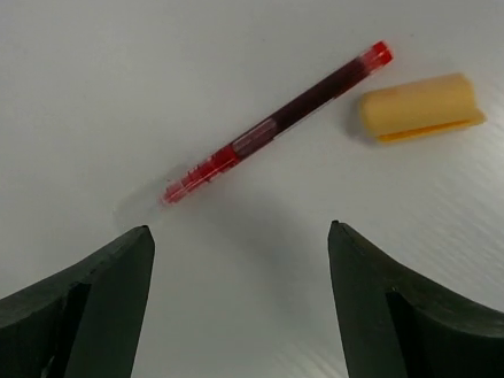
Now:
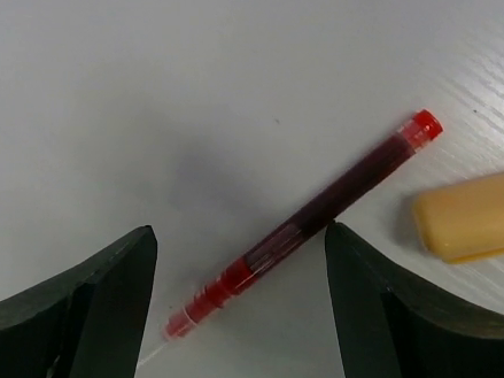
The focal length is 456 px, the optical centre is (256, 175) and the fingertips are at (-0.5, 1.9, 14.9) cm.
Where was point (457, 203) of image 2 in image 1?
[390, 100]
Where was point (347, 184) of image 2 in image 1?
[318, 91]
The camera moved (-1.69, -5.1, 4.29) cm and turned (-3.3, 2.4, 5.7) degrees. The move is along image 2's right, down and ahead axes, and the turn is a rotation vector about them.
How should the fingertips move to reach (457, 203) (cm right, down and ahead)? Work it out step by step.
Same point in image 1: (390, 100)
Lens distortion: small
Corrected for the turn = (390, 100) rotated by (3.3, -2.4, -5.7) degrees = (362, 62)
Disparity in y = 62 − 203 = -141 px
Pixels from centre = 62 − 175 = -113 px
Depth = (focal length × move down − pixels from centre × move ahead) ÷ disparity = (456 × (-5.1) − (-113) × 4.29) ÷ (-141) = (-2325.6 − (-484.77)) ÷ (-141) = -1840.83 ÷ (-141) = 13.1 cm
Right of the camera = (x − centre x) × depth ÷ focal length = (457 − 256) × 13.1 ÷ 456 = 5.8 cm
Down from the camera = (y − centre y) × depth ÷ focal length = (203 − 175) × 13.1 ÷ 456 = 0.8 cm
Offset = (right, down, depth) − fingertips = (5.8, 0.8, 13.1) − (-0.5, 1.9, 14.9) = (6.3, -1.1, -1.8) cm
Would the fingertips close on that exact spot? no
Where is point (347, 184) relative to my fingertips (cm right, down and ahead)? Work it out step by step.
Same point in image 1: (318, 91)
Lens distortion: small
Corrected for the turn = (318, 91) rotated by (3.3, -2.4, -5.7) degrees = (289, 59)
Disparity in y = 59 − 184 = -125 px
Pixels from centre = 59 − 175 = -116 px
Depth = (focal length × move down − pixels from centre × move ahead) ÷ disparity = (456 × (-5.1) − (-116) × 4.29) ÷ (-125) = (-2325.6 − (-497.64)) ÷ (-125) = -1827.96 ÷ (-125) = 14.6 cm
Right of the camera = (x − centre x) × depth ÷ focal length = (347 − 256) × 14.6 ÷ 456 = 2.9 cm
Down from the camera = (y − centre y) × depth ÷ focal length = (184 − 175) × 14.6 ÷ 456 = 0.3 cm
Offset = (right, down, depth) − fingertips = (2.9, 0.3, 14.6) − (-0.5, 1.9, 14.9) = (3.4, -1.6, -0.3) cm
Would the fingertips close on that exact spot? maybe
